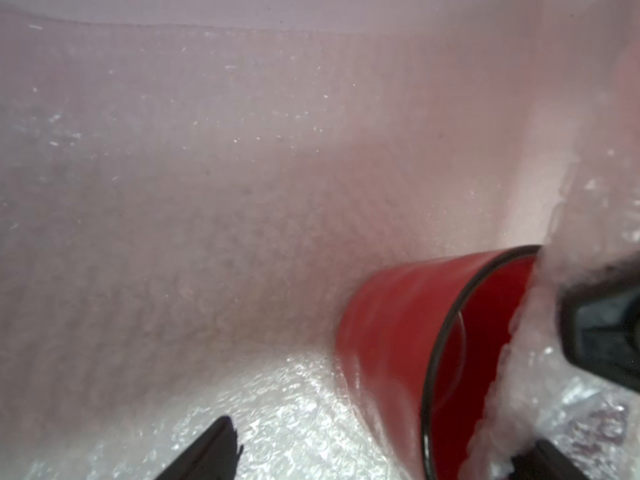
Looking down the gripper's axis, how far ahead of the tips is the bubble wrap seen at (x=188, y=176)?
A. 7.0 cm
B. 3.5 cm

A

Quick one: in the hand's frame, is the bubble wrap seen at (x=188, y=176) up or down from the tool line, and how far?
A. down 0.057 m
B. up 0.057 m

B

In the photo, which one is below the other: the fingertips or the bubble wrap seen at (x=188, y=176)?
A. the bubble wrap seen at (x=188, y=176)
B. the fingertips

B

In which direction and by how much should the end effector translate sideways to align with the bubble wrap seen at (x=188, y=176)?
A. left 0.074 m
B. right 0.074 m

A

